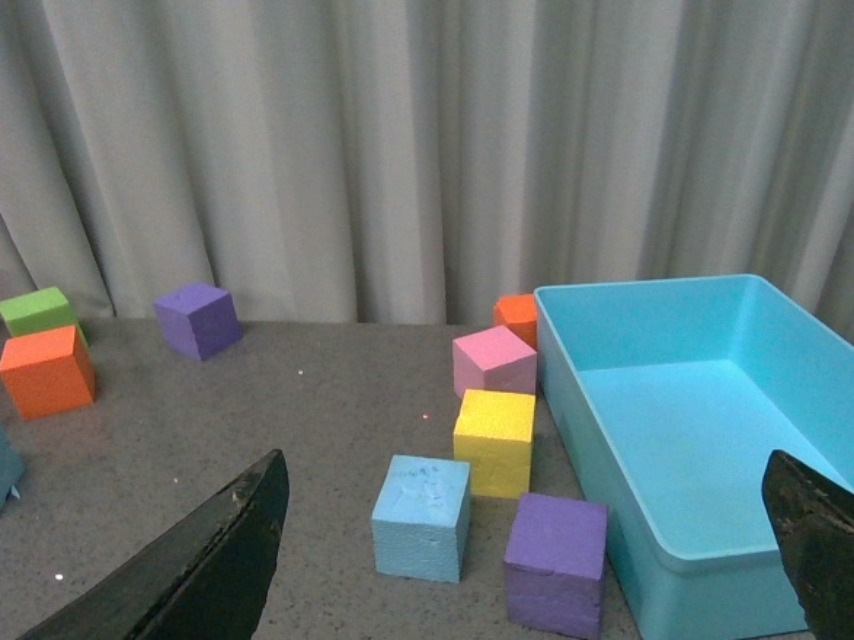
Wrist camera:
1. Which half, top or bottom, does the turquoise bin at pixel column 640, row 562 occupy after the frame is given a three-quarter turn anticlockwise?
bottom
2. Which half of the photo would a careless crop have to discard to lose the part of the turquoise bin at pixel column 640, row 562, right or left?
right
